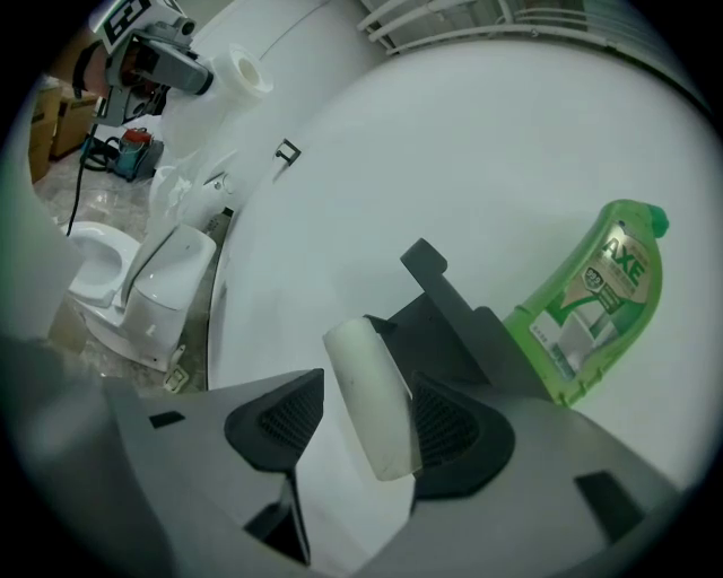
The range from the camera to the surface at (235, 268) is 68.5 centimeters.
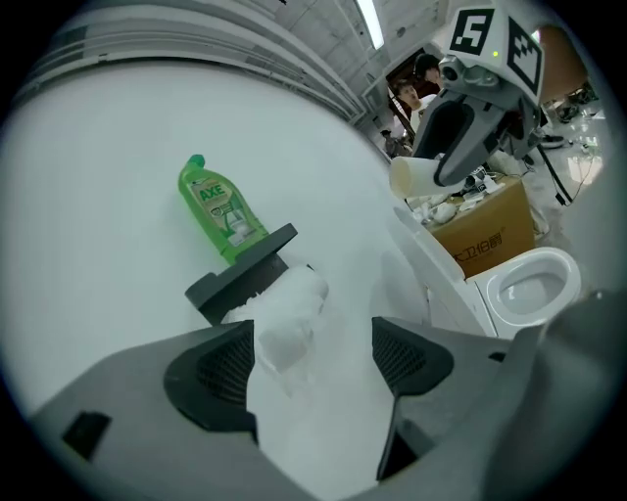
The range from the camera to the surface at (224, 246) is 18.9 centimeters.
